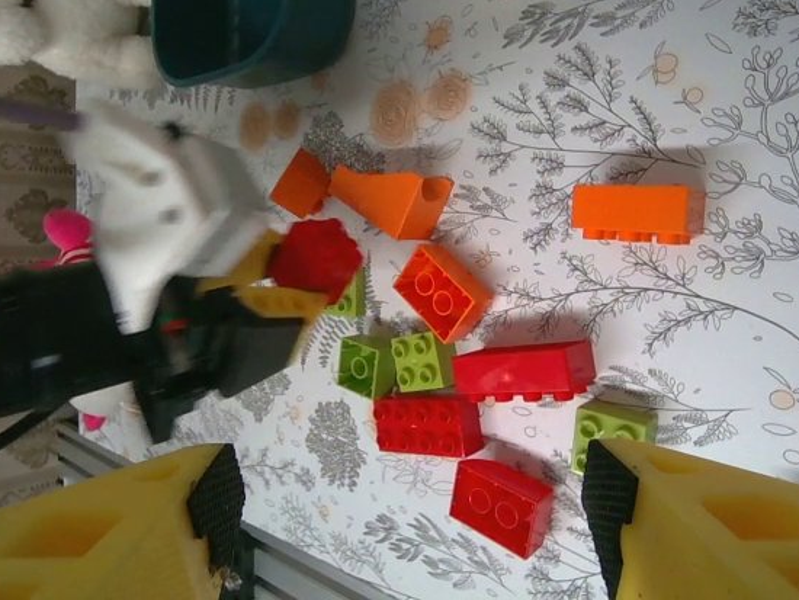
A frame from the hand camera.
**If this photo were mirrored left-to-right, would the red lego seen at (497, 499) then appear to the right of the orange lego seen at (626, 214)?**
yes

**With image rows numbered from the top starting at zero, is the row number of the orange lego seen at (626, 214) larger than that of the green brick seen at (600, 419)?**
no

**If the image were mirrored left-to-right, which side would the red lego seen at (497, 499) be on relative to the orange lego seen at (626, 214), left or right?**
right

